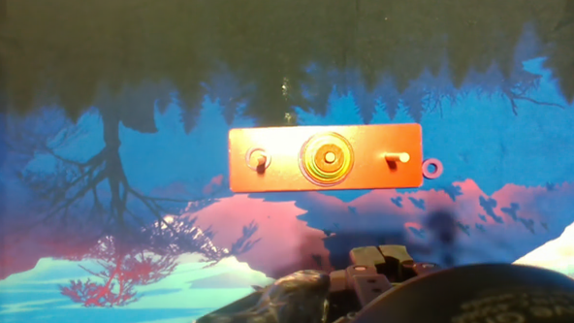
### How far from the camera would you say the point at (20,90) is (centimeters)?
~42.0 cm

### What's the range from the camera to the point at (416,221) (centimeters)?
~41.2 cm

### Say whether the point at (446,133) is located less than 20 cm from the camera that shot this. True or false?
false

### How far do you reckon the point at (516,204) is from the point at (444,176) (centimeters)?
~7.3 cm

